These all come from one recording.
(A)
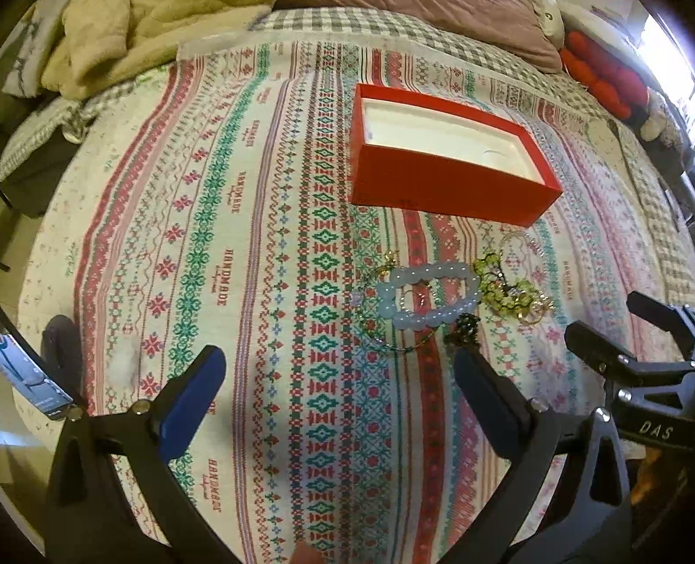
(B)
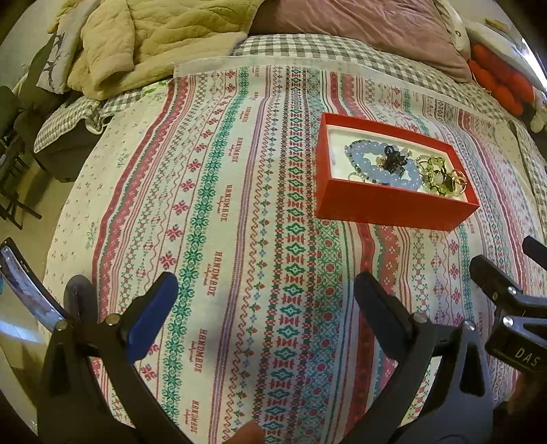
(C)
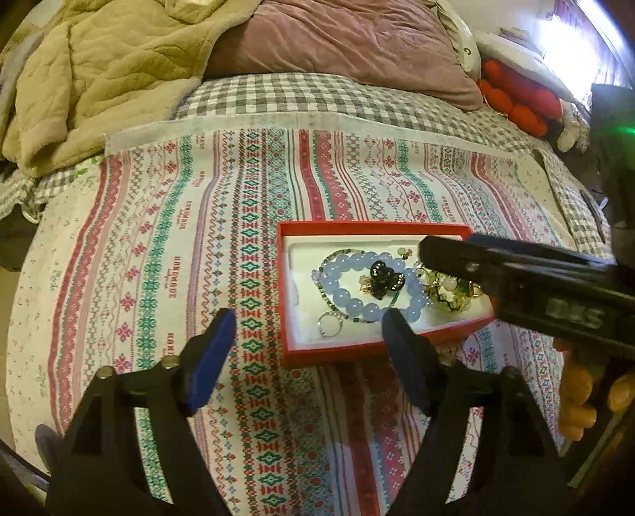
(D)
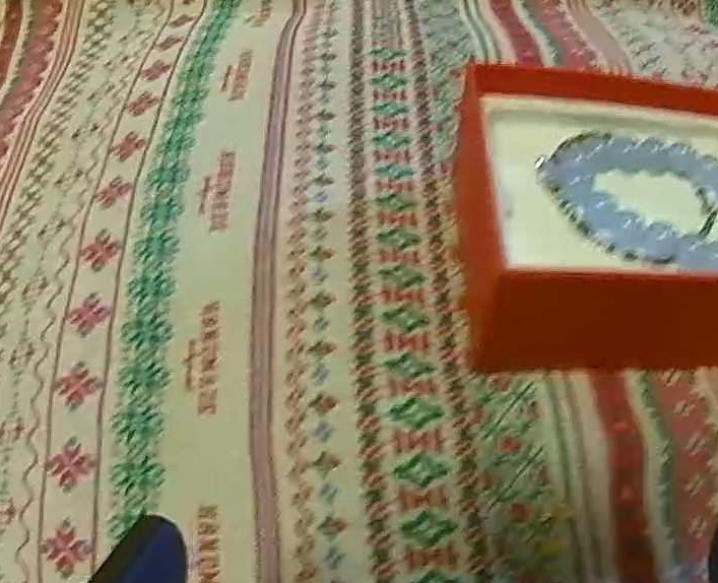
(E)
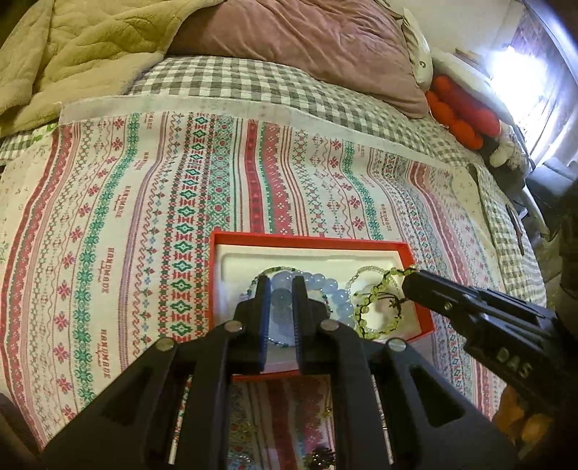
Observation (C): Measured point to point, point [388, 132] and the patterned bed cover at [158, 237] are 33.7 cm apart.
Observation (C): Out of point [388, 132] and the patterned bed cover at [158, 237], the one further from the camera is point [388, 132].
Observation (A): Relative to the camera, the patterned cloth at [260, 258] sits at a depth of 17.4 cm.
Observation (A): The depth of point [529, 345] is 17.3 cm.
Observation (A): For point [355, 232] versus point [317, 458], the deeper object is point [355, 232].
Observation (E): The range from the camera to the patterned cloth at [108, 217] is 16.4 cm.
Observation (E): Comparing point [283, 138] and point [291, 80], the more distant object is point [291, 80].
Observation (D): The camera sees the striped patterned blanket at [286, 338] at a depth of 20.5 cm.
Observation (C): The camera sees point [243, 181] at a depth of 26.2 cm.
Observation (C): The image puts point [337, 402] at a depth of 15.0 cm.
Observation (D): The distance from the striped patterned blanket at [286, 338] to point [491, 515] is 8.6 cm.
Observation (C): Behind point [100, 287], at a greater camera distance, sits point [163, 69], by 14.2 cm.
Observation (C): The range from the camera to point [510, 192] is 32.4 cm.
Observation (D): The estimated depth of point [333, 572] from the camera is 16.8 cm.
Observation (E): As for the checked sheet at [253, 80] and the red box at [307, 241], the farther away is the checked sheet.
